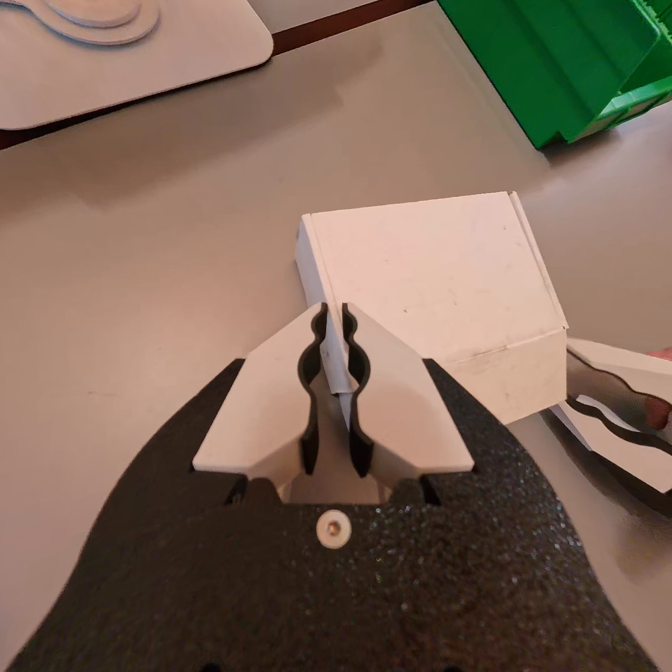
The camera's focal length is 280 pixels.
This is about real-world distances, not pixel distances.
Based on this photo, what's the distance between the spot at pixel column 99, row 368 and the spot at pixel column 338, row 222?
166 mm
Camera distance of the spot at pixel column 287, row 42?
252 mm
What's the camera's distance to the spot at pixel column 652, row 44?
201 mm
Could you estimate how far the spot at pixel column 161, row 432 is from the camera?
72 mm
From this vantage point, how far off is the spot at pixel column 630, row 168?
329 mm
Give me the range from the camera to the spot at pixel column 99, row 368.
168 mm
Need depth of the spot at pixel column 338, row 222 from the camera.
165 mm
